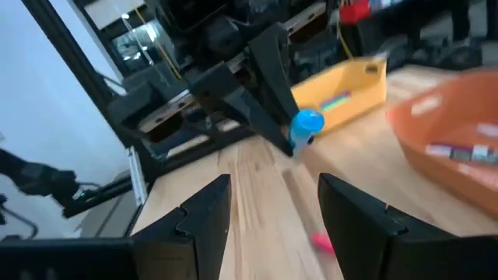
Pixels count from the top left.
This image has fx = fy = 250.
Query: How much reach is still needed along the approach axis to get level with the blue marker?
Result: Along where the gripper points, the separation between its tips and the blue marker is 27 mm.
Query: How far does the blue marker sit to either side of the jaws?
Result: Measured left/right from the fingertips, the blue marker sits 17 mm to the right.
